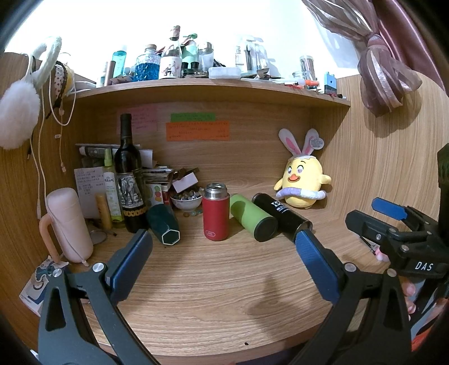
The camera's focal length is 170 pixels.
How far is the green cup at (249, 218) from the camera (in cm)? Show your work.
Physical span ≈ 6.3 cm
Endpoints: (243, 228), (258, 207)
Apparent span = √((258 − 243)² + (228 − 207)²) = 26 px
Depth = focal length × physical span / apparent span = 170 × 6.3 / 26 = 41.2 cm
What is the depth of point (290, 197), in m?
0.53
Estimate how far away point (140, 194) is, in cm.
38.4
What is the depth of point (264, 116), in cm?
56.7
